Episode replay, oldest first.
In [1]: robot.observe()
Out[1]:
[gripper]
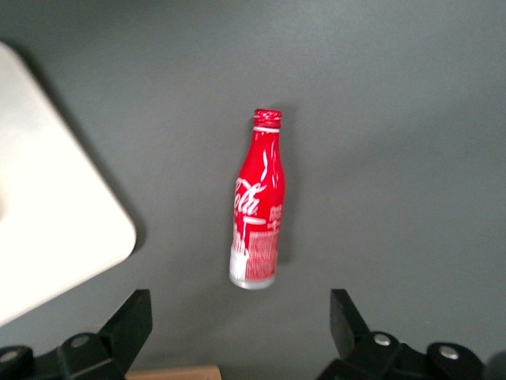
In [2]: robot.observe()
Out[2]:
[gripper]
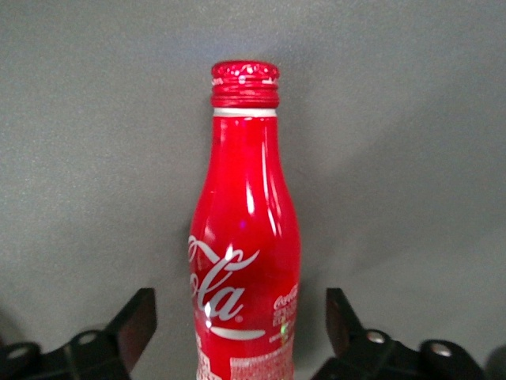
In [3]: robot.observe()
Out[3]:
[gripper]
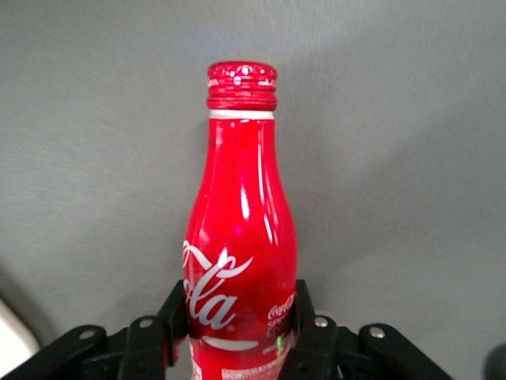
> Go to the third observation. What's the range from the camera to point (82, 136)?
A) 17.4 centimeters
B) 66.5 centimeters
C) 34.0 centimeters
A
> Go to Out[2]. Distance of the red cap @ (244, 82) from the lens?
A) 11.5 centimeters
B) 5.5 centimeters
A
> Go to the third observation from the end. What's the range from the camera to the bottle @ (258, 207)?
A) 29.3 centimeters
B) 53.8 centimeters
A
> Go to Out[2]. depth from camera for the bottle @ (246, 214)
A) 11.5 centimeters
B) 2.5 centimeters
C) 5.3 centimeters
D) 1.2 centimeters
A
